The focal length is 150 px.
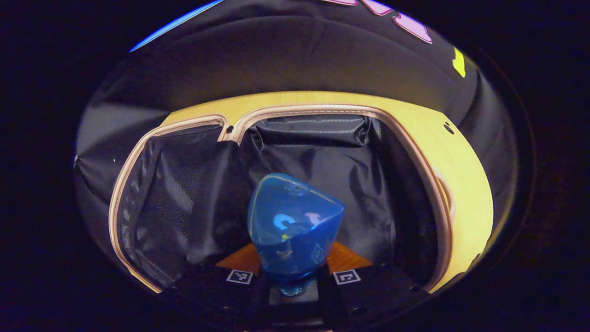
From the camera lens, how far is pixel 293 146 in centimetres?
23.5

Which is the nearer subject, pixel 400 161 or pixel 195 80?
pixel 400 161

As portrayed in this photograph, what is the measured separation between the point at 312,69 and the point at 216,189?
34.7 centimetres

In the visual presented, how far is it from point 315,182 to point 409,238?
0.536ft

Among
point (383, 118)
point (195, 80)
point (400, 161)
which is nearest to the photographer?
point (400, 161)

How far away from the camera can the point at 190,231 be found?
96 millimetres

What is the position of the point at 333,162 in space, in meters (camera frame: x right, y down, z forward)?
(0.053, -0.011, 0.220)

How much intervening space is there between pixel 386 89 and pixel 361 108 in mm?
257

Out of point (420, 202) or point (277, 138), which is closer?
point (420, 202)

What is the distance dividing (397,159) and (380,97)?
32.4 centimetres

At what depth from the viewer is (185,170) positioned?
0.169m

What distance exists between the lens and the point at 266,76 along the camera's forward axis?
11.69 inches

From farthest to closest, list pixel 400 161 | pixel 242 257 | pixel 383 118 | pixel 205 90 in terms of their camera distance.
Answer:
pixel 205 90 > pixel 383 118 > pixel 400 161 > pixel 242 257

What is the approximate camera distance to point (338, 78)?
30.7 centimetres

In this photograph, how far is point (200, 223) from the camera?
0.103 metres

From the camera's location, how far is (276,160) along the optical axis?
0.722ft

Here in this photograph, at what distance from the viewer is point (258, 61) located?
9.34 inches

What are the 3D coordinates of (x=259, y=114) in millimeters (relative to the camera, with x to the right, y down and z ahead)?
(-56, -90, 198)

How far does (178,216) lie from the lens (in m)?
0.133

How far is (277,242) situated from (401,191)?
18.0 cm

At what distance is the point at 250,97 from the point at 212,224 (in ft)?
1.285

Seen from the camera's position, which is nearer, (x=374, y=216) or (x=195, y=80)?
(x=374, y=216)

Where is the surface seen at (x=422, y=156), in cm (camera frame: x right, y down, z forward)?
(15.3, -1.8, 13.5)
